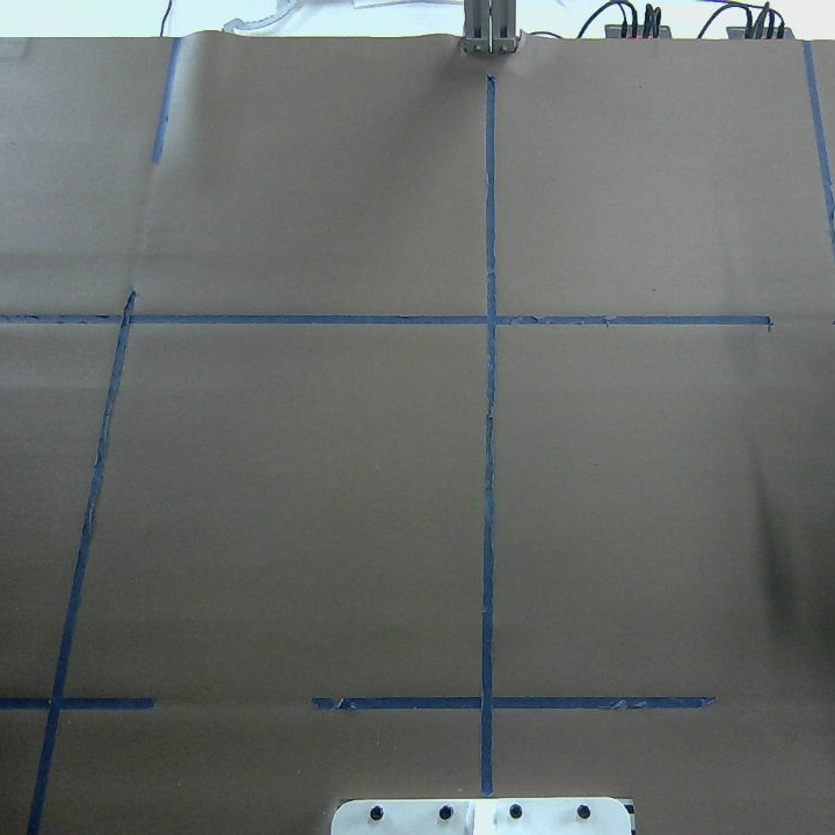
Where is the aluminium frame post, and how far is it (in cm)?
(489, 27), 99.3 cm
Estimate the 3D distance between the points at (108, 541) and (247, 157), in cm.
47.4
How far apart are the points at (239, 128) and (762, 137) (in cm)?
63.5
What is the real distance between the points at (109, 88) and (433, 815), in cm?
92.3
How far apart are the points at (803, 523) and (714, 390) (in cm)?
16.4
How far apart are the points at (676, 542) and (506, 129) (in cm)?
53.5
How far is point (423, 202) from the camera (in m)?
0.948
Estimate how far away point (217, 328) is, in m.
0.891
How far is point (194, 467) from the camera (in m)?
0.835
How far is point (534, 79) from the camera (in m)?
1.021
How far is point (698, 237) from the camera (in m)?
0.938
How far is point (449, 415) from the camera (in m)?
0.858
